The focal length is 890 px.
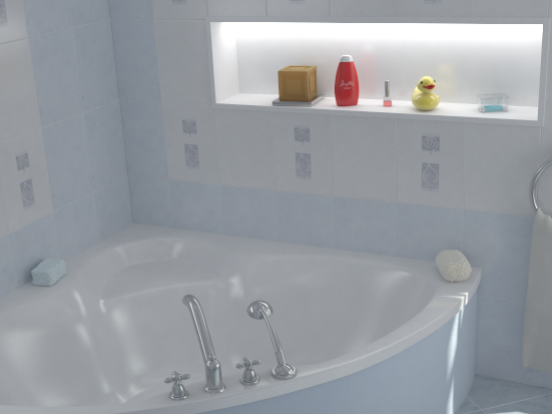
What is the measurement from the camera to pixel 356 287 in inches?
134

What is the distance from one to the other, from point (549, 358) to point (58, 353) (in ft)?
5.81

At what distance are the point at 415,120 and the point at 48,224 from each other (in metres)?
1.44

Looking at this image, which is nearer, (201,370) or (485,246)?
(485,246)

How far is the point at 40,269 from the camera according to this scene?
330 centimetres

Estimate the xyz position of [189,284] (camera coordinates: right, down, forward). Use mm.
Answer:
(-340, 304, 3484)

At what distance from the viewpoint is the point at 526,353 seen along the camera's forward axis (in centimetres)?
323

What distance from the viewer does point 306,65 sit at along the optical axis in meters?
3.50

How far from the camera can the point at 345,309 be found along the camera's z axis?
3.41 metres

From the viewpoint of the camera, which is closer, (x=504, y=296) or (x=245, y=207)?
(x=504, y=296)

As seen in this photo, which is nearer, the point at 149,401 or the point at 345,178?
the point at 149,401

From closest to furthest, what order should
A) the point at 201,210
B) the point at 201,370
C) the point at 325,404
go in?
the point at 325,404 → the point at 201,370 → the point at 201,210

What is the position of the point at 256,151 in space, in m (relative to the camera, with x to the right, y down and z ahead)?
(-0.08, -0.22, 3.54)

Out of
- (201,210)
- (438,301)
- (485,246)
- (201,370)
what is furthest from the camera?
(201,210)

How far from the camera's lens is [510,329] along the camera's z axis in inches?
130

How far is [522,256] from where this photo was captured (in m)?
3.19

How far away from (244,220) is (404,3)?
1.10 meters

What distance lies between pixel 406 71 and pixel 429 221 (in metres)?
0.57

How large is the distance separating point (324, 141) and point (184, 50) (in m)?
0.68

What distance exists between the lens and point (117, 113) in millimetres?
3757

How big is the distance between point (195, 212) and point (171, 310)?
1.61ft

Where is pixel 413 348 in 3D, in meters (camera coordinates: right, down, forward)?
(0.44, 0.45, 2.83)

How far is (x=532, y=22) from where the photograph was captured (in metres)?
2.93
